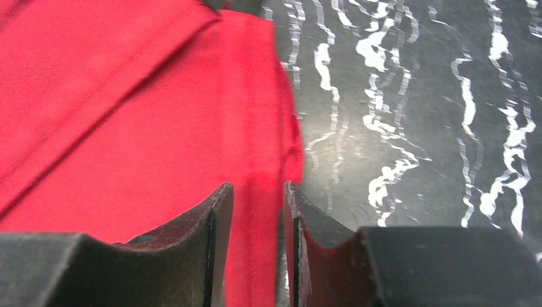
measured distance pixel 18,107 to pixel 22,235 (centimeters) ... 28.1
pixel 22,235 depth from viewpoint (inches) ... 1.3
